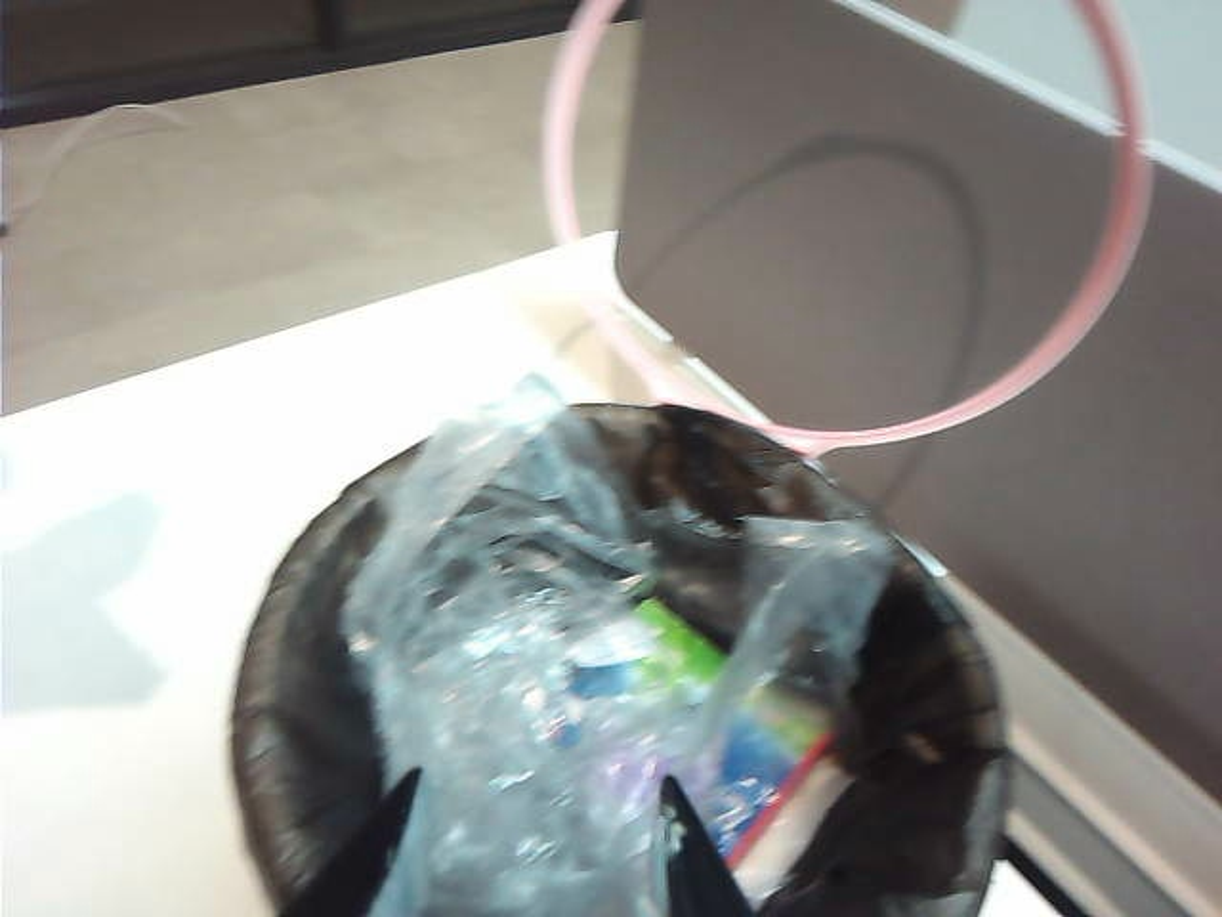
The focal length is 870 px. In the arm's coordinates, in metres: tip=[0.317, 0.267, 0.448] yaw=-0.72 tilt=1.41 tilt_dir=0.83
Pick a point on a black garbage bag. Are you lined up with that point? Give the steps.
Black garbage bag: at (289, 652)
Where the gripper would land if it went straight down: below the image
Gap right in the image ~ -0.084 m
Gap up in the image ~ 0.119 m
Image right, in the arm's axes = (cos(yaw), sin(yaw)) = (cos(-0.72), sin(-0.72)) = (0.752, -0.659)
Image up, in the arm's axes = (-sin(yaw), cos(yaw)) = (0.659, 0.752)
Move = gap right * image right + gap up * image up = -0.084 * (0.752, -0.659) + 0.119 * (0.659, 0.752) = (0.015, 0.145) m
New position = tip + move = (0.317, 0.267) + (0.015, 0.145) = (0.332, 0.412) m
Length of the move = sqrt(0.015**2 + 0.145**2) = 0.146 m
Lined up (within 0.02 m)? 0.146 >= 0.02, so no
